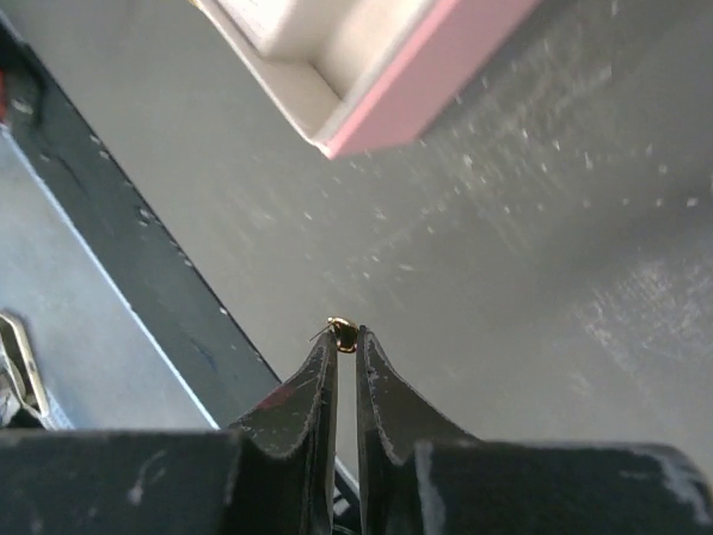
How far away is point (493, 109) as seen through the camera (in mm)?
228

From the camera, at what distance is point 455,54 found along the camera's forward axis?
0.190m

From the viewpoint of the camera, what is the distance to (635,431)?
0.236 meters

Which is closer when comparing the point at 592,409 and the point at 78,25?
the point at 592,409

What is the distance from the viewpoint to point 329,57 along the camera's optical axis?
0.221 m

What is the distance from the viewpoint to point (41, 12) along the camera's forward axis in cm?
42.0

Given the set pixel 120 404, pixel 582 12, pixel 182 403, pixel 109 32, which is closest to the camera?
pixel 582 12

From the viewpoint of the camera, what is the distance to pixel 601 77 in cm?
19.9

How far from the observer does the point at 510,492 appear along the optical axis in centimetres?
3.1

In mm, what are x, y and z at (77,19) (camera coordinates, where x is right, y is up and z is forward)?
(-234, 207, 394)

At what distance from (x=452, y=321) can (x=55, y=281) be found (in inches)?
20.36

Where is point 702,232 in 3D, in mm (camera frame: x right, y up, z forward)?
(147, 15, 195)

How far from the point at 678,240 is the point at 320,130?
162 mm

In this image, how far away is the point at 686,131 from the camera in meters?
0.189

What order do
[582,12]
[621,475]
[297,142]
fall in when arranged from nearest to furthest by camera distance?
[621,475], [582,12], [297,142]

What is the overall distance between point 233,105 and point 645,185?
0.840 ft

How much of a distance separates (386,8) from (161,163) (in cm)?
25.9

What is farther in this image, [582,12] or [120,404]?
[120,404]

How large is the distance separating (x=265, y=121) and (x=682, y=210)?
0.793 ft

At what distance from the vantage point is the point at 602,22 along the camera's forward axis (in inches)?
7.62

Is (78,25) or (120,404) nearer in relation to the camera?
(78,25)

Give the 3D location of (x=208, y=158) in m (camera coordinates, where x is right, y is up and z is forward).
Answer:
(-0.112, 0.083, 0.356)

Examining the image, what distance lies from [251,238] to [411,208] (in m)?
0.140
